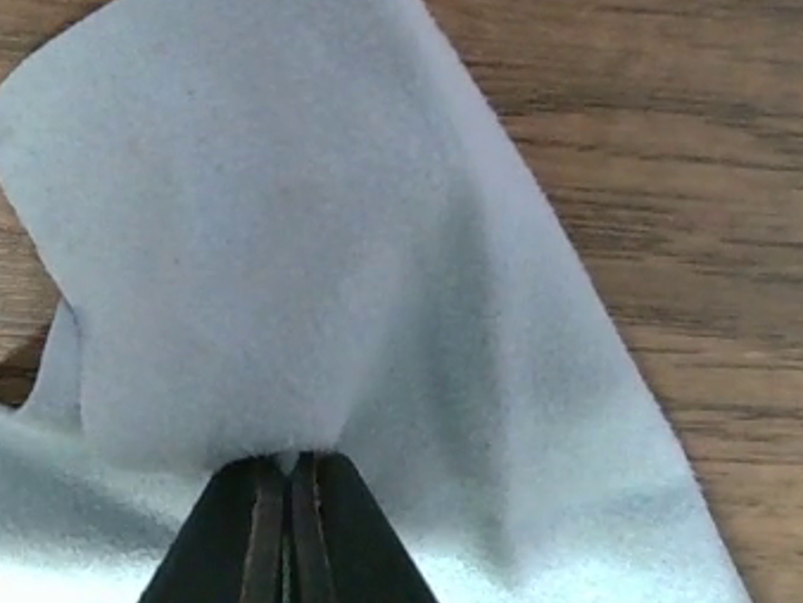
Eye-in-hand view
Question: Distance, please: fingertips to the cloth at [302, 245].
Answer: About 2.9 centimetres

